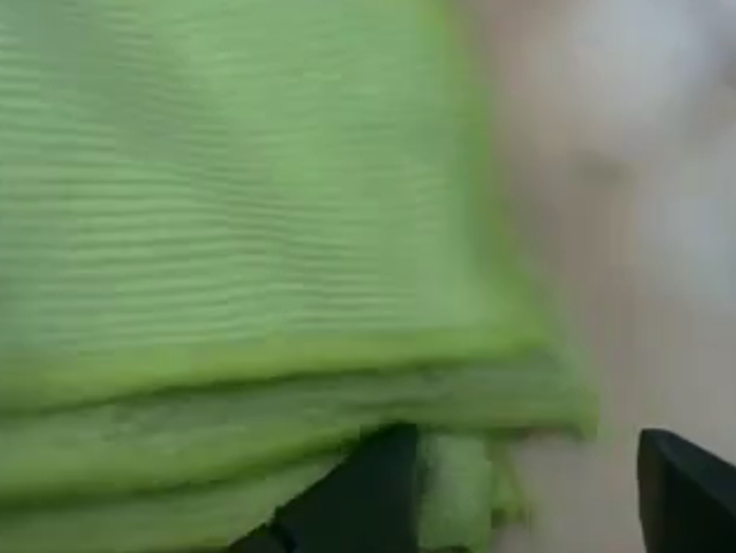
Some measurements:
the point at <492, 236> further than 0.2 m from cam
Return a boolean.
False
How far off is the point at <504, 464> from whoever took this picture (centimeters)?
~11.4 cm.
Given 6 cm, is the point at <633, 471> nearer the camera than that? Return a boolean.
False
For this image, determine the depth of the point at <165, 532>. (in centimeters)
~8.7 cm.
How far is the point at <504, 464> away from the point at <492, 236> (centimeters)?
~3.6 cm.
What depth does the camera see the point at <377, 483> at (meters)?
~0.084 m.
